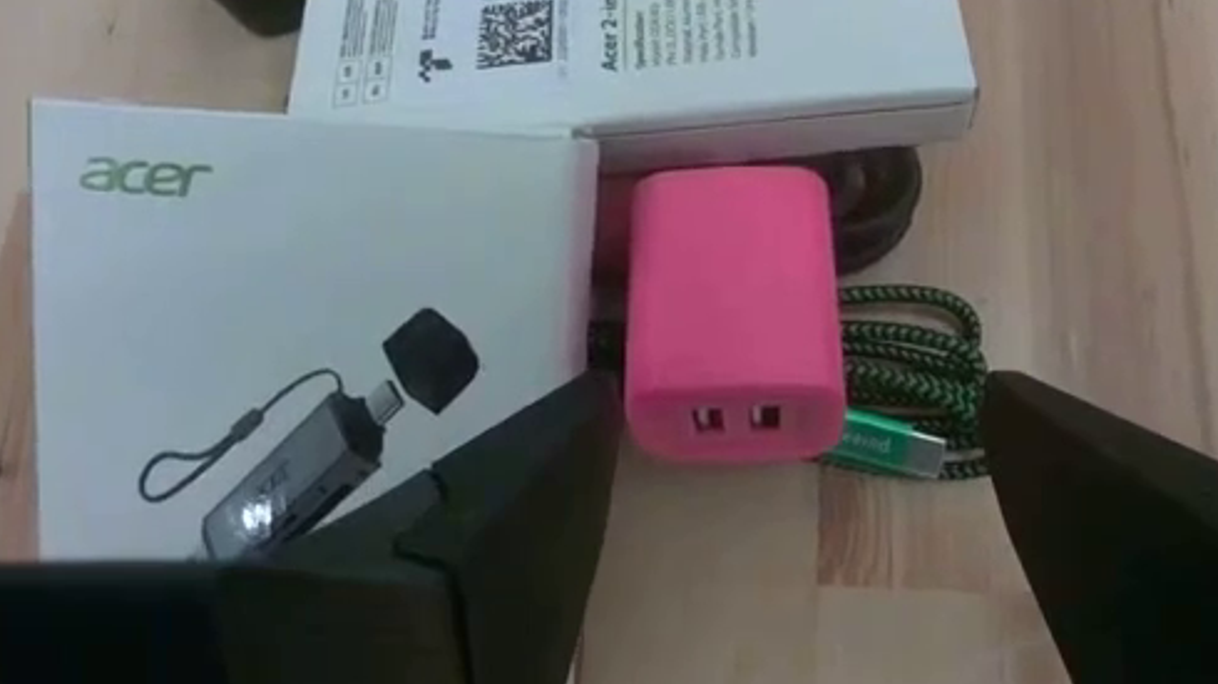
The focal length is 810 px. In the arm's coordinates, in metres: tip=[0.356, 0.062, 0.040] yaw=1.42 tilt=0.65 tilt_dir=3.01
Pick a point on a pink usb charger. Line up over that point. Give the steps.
Pink usb charger: at (729, 346)
Spot straight below the gripper: (805, 406)
Offset right in the picture: about -0.011 m
Offset up in the picture: about 0.007 m
Picture right, in the arm's axes = (cos(yaw), sin(yaw)) = (cos(1.42), sin(1.42)) = (0.150, 0.989)
Picture up, in the arm's axes = (-sin(yaw), cos(yaw)) = (-0.989, 0.150)
Move = offset right * picture right + offset up * picture up = -0.011 * (0.150, 0.989) + 0.007 * (-0.989, 0.150) = (-0.009, -0.010) m
New position = tip + move = (0.356, 0.062) + (-0.009, -0.010) = (0.347, 0.052) m
Distance to move = sqrt((-0.009)^2 + (-0.010)^2) = 0.013 m
Lined up to begin with (within 0.02 m)? 0.013 < 0.02, so yes
